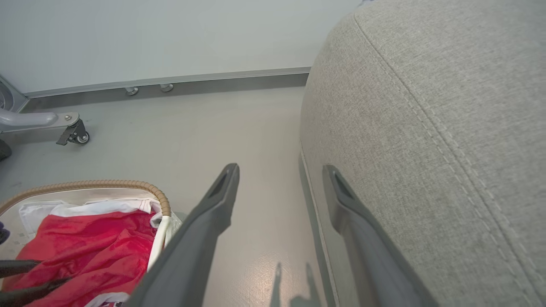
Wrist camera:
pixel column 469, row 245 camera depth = 10 cm
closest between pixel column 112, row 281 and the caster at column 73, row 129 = pixel column 112, row 281
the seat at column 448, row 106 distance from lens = 13 cm
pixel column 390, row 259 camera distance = 6 cm
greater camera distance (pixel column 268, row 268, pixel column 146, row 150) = pixel column 146, row 150
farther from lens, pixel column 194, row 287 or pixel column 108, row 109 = pixel column 108, row 109
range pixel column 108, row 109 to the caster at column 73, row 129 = 14 cm
